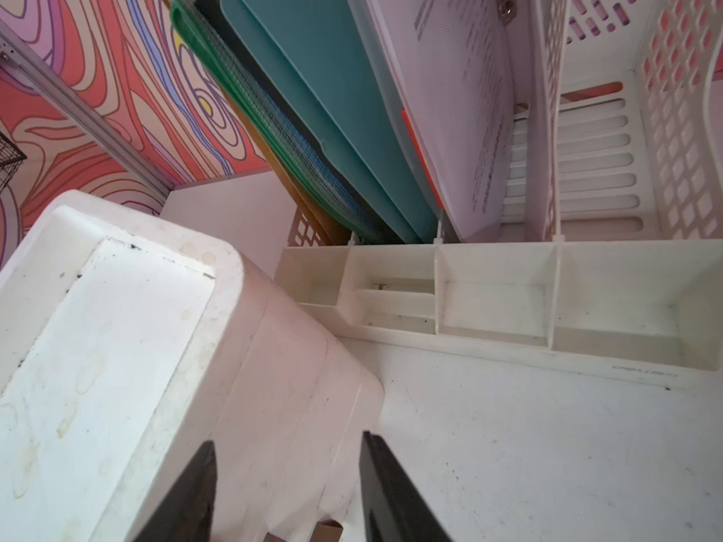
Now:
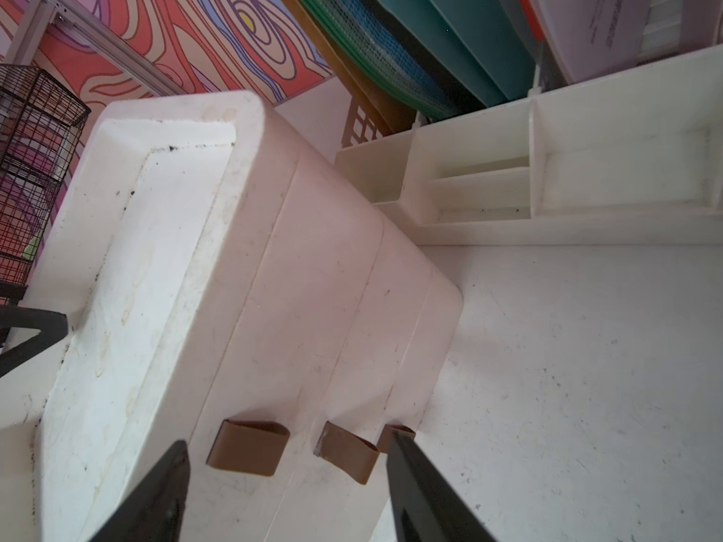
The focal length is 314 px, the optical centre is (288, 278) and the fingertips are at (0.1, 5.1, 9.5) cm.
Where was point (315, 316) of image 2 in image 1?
[267, 436]
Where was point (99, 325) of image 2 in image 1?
[22, 428]
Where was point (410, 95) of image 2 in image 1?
[347, 219]
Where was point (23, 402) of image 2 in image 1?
out of view
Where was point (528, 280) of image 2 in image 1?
[433, 381]
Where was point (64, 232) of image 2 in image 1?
out of view
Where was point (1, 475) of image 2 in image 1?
out of view
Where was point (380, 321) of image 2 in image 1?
[319, 428]
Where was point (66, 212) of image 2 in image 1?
out of view
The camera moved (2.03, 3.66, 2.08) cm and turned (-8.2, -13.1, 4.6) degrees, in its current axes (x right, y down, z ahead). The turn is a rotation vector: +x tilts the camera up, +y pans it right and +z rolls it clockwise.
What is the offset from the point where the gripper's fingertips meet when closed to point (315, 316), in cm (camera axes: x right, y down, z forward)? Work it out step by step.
Match in image 1: (267, 436)
Lens distortion: small, but non-square pixels can throw off triangulation
Depth by eye ~ 16.2 cm
Right of the camera ~ 1.4 cm
Down from the camera ~ 1.8 cm
From the fingertips = (right, down, depth) - fingertips = (1.4, 1.8, 16.2) - (0.1, 5.1, 9.5) = (1.3, -3.3, 6.7) cm
Between the fingers? no
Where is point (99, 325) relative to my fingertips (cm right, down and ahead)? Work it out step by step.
Match in image 1: (22, 428)
Lens distortion: small, but non-square pixels can throw off triangulation
Depth by eye ~ 22.2 cm
Right of the camera ~ -13.4 cm
Down from the camera ~ 3.1 cm
From the fingertips = (right, down, depth) - fingertips = (-13.4, 3.1, 22.2) - (0.1, 5.1, 9.5) = (-13.5, -2.0, 12.7) cm
Between the fingers? no
